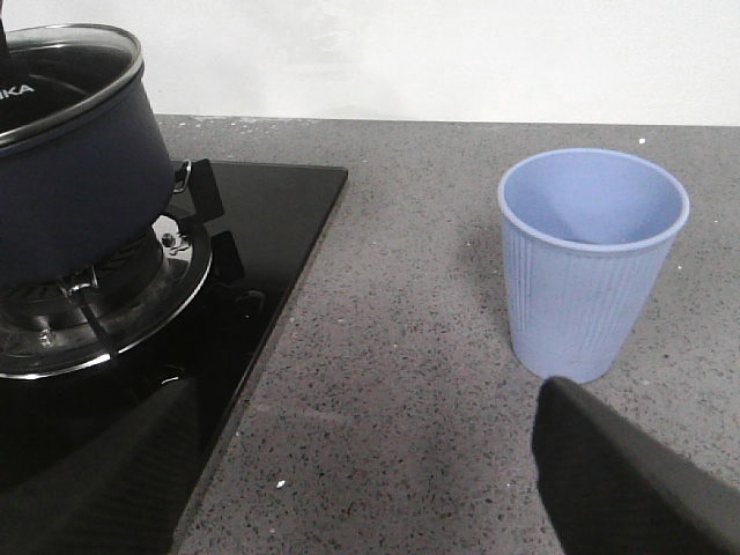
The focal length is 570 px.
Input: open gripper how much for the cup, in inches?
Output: roughly 2.9 in
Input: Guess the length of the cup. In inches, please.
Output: roughly 4.7 in
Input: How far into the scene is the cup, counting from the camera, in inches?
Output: roughly 11.4 in
